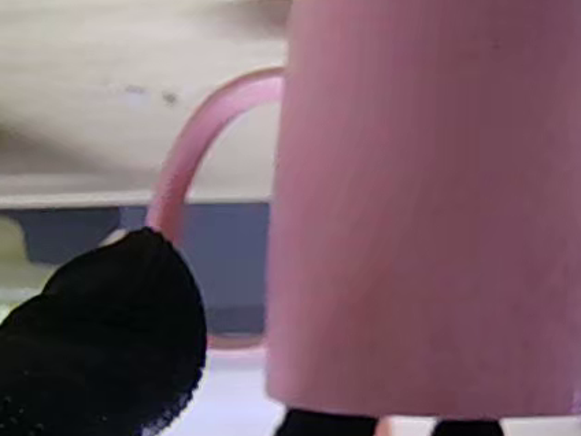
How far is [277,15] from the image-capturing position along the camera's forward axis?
0.622ft

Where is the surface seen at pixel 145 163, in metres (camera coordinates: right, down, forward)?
(-0.068, -0.024, 0.379)

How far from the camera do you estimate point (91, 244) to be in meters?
0.58

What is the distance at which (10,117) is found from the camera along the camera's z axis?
290mm

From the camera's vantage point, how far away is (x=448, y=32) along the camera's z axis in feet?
0.42

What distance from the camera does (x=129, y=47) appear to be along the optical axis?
214 mm

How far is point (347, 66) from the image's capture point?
0.13 meters

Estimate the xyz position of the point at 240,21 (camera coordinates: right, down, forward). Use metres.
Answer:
(-0.011, -0.047, 0.194)

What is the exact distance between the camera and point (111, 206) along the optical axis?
567 millimetres

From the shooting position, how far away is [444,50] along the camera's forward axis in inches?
5.05

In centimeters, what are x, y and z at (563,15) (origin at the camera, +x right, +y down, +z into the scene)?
(5.0, -3.6, 13.9)

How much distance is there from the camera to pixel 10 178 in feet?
1.36
